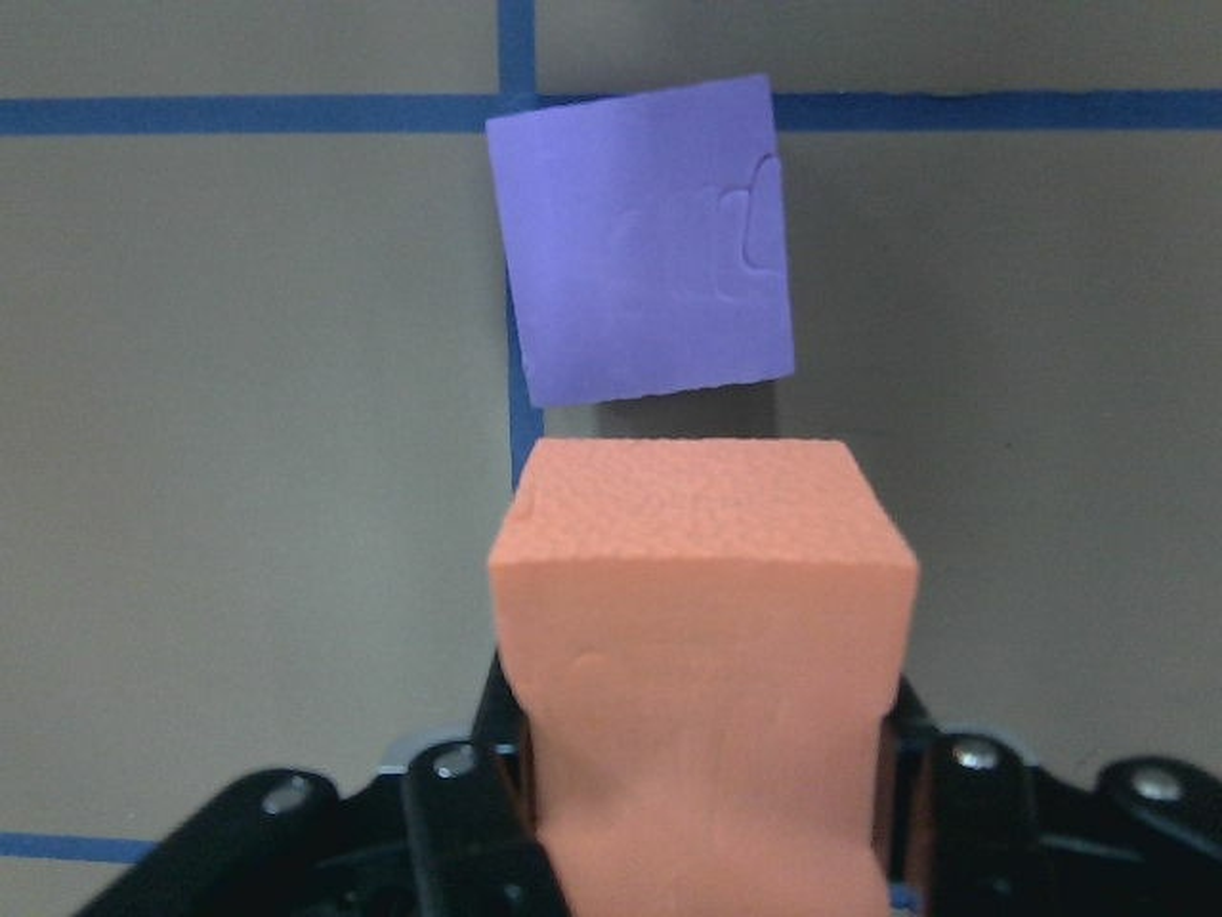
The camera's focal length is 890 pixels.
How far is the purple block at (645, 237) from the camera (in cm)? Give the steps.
True size ≈ 5.7 cm
Opposite edges: (626, 98), (668, 391)
Size in the image = √((668 − 626)² + (391 − 98)²) = 296 px
Distance = focal length × true size ÷ size in the image = 890 × 5.7 ÷ 296 = 17.1 cm
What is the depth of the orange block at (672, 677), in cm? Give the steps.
True size ≈ 5.3 cm
Opposite edges: (506, 676), (895, 679)
Size in the image = √((895 − 506)² + (679 − 676)²) = 389 px
Distance = focal length × true size ÷ size in the image = 890 × 5.3 ÷ 389 = 12.1 cm
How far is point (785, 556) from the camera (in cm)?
11.5
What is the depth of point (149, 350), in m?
0.253
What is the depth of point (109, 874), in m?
0.287
